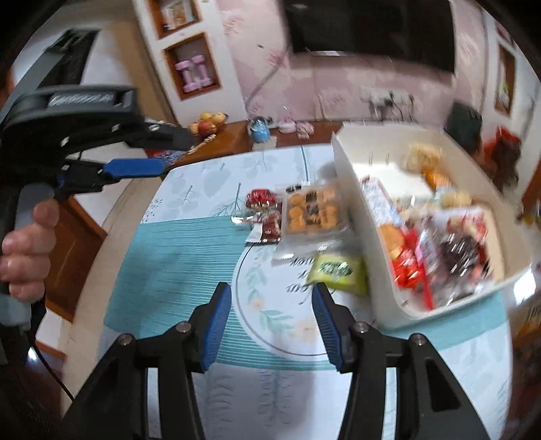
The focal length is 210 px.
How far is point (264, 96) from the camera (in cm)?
107.2
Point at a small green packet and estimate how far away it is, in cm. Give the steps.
Position in the image: (338, 269)
Edge pixels: (335, 290), (343, 255)
Size in pixels = sqrt((343 - 335)^2 + (290 - 255)^2) = 36 px
Actual size ≈ 4.3 cm
Depth = focal length * actual size / size in pixels = 210 * 4.3 / 36 = 25.1 cm
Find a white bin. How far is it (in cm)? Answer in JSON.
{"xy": [358, 210], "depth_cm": 22.7}
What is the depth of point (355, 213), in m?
0.247
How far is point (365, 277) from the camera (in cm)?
21.8
